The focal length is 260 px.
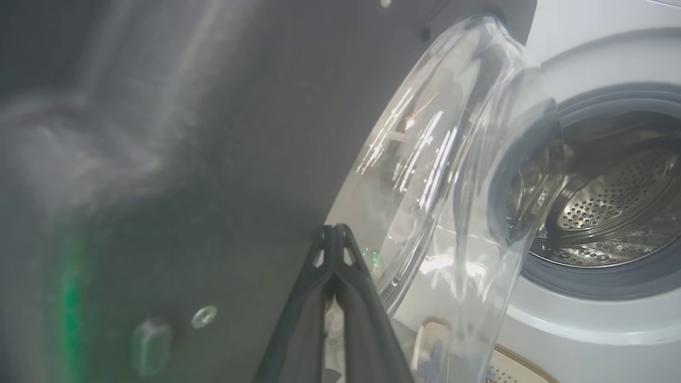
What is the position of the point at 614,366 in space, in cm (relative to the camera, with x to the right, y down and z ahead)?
(42.8, 28.1, 37.3)

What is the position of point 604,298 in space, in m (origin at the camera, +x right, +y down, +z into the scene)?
(0.402, 0.171, 0.375)

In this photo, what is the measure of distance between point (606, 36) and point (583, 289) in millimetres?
359

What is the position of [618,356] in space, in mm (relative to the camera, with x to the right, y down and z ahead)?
(430, 263, 370)

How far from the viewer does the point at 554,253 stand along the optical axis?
0.410 metres

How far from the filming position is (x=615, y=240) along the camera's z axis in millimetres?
362

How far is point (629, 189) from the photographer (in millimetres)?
338

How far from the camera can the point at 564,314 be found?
0.408 meters

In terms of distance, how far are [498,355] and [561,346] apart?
106 millimetres

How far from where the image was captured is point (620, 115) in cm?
29.4

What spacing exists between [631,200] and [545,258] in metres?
0.143

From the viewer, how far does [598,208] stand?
36.9 cm

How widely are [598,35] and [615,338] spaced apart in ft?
1.425

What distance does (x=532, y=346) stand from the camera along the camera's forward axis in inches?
17.58

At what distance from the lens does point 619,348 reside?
370mm

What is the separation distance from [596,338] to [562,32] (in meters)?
0.455

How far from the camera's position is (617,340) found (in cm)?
37.0
